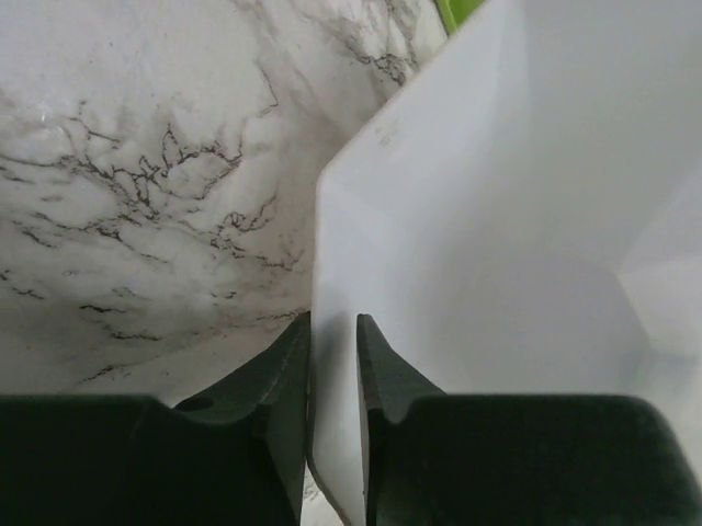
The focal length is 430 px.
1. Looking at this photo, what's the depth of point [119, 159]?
Close to 12.1 centimeters.
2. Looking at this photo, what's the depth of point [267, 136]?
Close to 16.4 centimeters.
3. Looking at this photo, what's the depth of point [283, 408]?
Close to 9.1 centimeters.
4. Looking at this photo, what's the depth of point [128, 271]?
Close to 13.0 centimeters.
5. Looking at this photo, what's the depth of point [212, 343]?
Close to 16.4 centimeters.
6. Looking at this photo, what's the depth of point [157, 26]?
Close to 12.1 centimeters.
